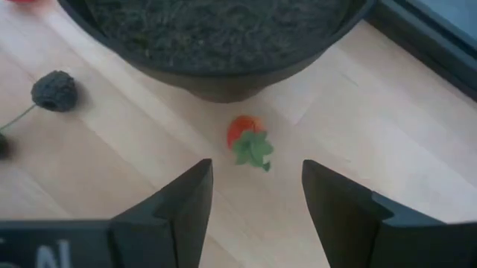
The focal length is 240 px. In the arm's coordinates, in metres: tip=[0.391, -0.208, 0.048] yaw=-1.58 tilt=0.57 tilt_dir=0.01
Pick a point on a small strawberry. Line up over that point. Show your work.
Small strawberry: at (246, 138)
Where the gripper would land: (255, 179)
Error right in the image ≈ -0.006 m
Error up in the image ≈ 0.025 m
Image right, in the arm's axes = (cos(yaw), sin(yaw)) = (cos(-1.58), sin(-1.58)) = (-0.009, -1.000)
Image up, in the arm's axes = (-sin(yaw), cos(yaw)) = (1.000, -0.009)
Move = error right × image right + error up × image up = -0.006 × (-0.009, -1.000) + 0.025 × (1.000, -0.009) = (0.025, 0.006) m
New position = tip + move = (0.391, -0.208) + (0.025, 0.006) = (0.416, -0.202) m
Distance to move = √(0.025² + 0.006²) = 0.026 m
Lined up before the move (within 0.02 m)? 0.026 ≥ 0.02, so no
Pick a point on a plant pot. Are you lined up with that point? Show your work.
Plant pot: at (216, 45)
Where the gripper would land: (255, 179)
Error right in the image ≈ -0.018 m
Error up in the image ≈ 0.046 m
Image right, in the arm's axes = (cos(yaw), sin(yaw)) = (cos(-1.58), sin(-1.58)) = (-0.009, -1.000)
Image up, in the arm's axes = (-sin(yaw), cos(yaw)) = (1.000, -0.009)
Move = error right × image right + error up × image up = -0.018 × (-0.009, -1.000) + 0.046 × (1.000, -0.009) = (0.046, 0.018) m
New position = tip + move = (0.391, -0.208) + (0.046, 0.018) = (0.437, -0.190) m
Distance to move = √(0.046² + 0.018²) = 0.049 m
Lined up (within 0.02 m)? 0.049 ≥ 0.02, so no
